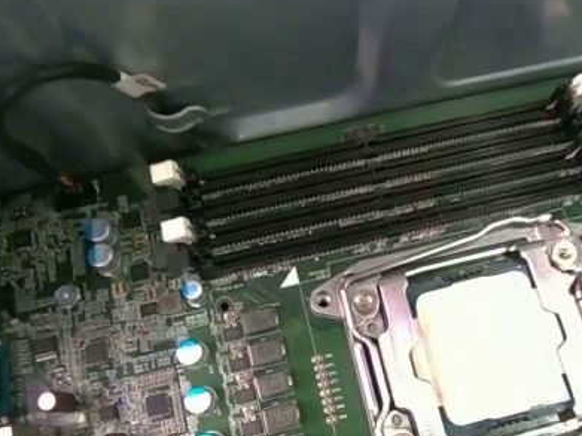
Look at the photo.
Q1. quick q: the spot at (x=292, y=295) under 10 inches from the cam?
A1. yes

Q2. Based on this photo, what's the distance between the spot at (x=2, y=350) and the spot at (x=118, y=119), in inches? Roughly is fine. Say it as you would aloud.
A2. three inches

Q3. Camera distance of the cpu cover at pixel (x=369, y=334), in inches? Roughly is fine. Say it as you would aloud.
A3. seven inches

